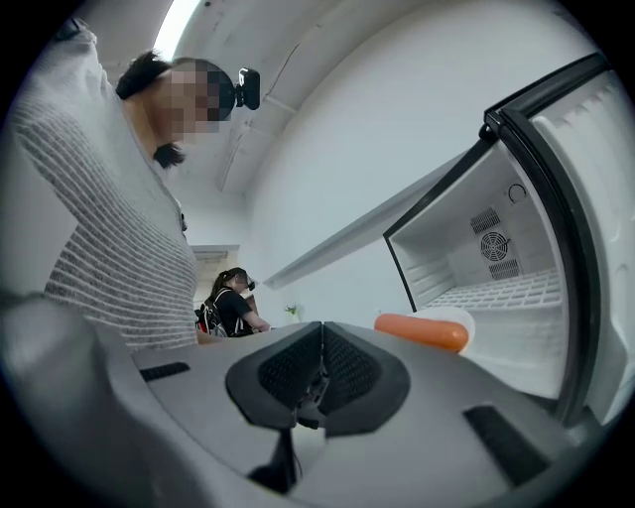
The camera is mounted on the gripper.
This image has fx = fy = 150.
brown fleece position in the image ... no brown fleece visible
